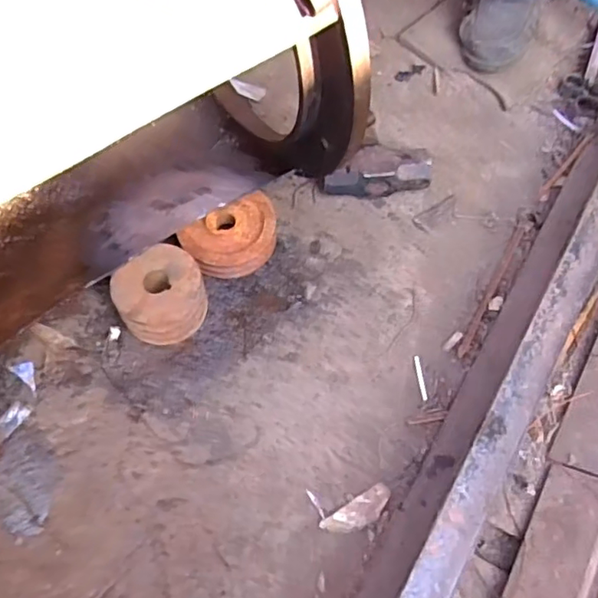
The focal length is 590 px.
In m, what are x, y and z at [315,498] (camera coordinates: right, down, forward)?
(0.017, 0.205, 0.601)

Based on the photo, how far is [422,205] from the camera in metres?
0.753

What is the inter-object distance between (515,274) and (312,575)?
16.03 inches

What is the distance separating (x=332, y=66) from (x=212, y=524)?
0.451 metres

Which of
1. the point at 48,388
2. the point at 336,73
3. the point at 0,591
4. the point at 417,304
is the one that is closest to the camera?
the point at 336,73

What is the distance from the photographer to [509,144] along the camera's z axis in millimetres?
802

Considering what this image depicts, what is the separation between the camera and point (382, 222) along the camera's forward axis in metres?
0.741

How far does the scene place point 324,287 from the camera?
701 millimetres

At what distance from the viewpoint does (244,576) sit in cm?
56.9

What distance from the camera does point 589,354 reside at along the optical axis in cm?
66.2

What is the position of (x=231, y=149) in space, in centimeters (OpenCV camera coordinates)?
(-8.7, -19.4, 75.8)

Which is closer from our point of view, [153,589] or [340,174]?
[153,589]

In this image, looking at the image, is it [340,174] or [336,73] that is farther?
[340,174]

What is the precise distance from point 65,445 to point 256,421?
7.95 inches

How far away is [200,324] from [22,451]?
0.226m

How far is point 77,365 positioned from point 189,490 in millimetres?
184

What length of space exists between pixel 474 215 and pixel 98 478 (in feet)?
1.774

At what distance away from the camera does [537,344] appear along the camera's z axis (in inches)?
22.66

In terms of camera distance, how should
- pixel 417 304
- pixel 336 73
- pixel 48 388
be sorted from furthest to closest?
1. pixel 417 304
2. pixel 48 388
3. pixel 336 73

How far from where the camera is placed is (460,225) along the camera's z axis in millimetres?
748

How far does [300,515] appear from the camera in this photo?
1.944 feet

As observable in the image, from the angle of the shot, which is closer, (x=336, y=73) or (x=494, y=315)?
(x=336, y=73)

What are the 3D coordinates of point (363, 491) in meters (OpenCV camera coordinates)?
(0.066, 0.199, 0.607)
